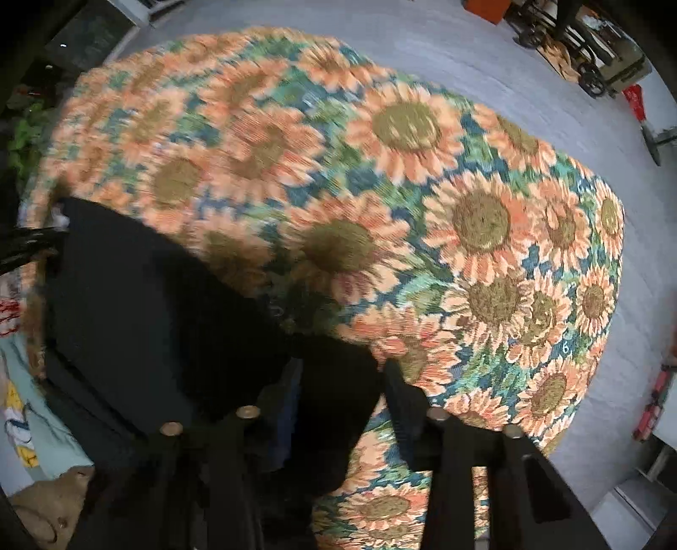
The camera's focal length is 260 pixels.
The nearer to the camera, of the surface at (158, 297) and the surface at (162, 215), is the surface at (158, 297).
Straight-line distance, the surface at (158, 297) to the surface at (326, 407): 128 millimetres.
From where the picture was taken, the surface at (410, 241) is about 154 millimetres away.
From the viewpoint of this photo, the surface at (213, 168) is 163 millimetres away.
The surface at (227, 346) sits 142 millimetres from the camera.
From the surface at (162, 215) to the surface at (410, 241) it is 187 millimetres.
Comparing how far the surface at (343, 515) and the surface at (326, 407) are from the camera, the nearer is the surface at (326, 407).
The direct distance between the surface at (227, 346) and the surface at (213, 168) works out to 129 millimetres.
